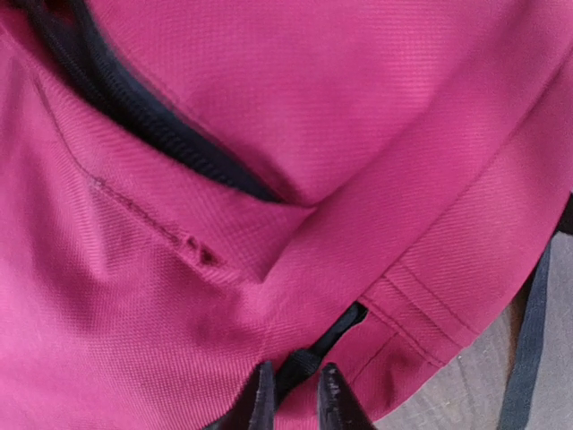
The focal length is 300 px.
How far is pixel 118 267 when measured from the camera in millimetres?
84

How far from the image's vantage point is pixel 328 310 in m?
0.087

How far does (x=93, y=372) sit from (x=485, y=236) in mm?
136

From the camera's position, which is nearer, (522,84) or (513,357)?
(522,84)

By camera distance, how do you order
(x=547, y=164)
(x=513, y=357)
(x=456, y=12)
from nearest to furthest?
(x=456, y=12) < (x=547, y=164) < (x=513, y=357)

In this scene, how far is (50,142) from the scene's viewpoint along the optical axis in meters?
0.084

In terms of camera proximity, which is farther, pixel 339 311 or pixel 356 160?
pixel 339 311

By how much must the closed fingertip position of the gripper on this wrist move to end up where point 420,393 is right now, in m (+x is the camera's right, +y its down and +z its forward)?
(0.080, 0.060, 0.065)

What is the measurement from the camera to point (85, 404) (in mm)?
83

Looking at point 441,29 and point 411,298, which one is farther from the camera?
point 411,298

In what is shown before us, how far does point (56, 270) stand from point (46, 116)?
0.057m

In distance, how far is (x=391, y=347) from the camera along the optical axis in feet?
0.296

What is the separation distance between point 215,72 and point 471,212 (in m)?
0.079

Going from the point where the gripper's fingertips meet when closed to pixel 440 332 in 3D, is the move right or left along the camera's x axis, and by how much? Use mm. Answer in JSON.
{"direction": "right", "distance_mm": 46}

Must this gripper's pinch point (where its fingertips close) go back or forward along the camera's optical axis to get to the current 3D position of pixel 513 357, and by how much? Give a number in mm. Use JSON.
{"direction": "forward", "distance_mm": 51}

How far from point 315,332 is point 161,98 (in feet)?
0.251

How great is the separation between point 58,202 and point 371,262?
10.6cm

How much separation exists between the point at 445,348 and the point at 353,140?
76 millimetres

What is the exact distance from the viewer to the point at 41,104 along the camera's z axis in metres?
0.084

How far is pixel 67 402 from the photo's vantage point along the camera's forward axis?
0.270 ft

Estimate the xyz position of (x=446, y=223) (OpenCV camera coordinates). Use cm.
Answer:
(4.7, 0.3, 8.3)

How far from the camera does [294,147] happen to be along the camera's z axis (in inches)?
2.14

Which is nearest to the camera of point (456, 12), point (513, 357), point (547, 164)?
point (456, 12)

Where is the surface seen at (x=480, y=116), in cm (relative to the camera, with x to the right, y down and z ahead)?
(5.5, -2.8, 7.4)

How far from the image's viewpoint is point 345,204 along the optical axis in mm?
77

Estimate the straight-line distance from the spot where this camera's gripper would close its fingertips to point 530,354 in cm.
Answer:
16.4

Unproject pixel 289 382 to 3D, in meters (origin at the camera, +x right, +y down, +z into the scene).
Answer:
(0.000, 0.055, 0.089)
